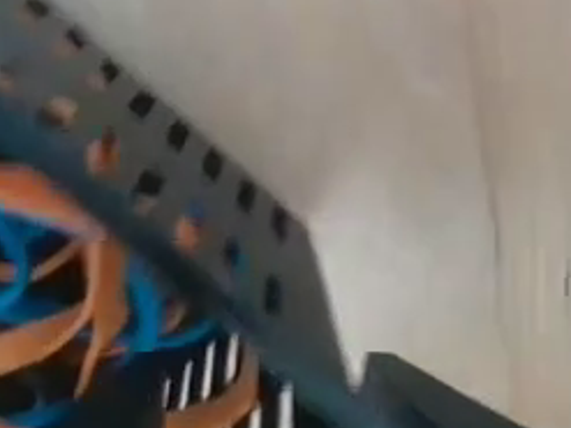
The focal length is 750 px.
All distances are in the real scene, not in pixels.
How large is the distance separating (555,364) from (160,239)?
8.8 cm

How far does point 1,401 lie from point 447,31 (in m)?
0.095

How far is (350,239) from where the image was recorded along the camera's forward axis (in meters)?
0.135

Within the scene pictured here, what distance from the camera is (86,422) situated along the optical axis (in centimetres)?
7.7

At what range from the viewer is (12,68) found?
0.288 feet

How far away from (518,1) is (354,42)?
0.077 ft

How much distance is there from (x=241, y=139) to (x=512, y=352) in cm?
6.3

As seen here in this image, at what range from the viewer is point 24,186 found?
0.305 ft

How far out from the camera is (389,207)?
131 mm

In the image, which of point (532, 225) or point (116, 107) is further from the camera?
point (532, 225)

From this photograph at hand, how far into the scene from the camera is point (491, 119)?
121 millimetres

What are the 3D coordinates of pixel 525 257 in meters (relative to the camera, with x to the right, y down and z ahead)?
(0.040, 0.008, 0.132)

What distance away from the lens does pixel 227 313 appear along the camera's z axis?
8.7 cm

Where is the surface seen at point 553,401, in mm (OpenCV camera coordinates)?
(50, 35, 145)

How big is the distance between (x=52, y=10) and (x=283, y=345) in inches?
2.63

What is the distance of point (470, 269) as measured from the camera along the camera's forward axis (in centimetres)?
13.4

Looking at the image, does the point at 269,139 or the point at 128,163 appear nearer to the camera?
the point at 128,163

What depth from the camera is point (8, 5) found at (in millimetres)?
102

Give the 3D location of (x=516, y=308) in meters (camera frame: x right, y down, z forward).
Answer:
(0.040, 0.017, 0.137)

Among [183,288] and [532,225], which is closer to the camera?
[183,288]
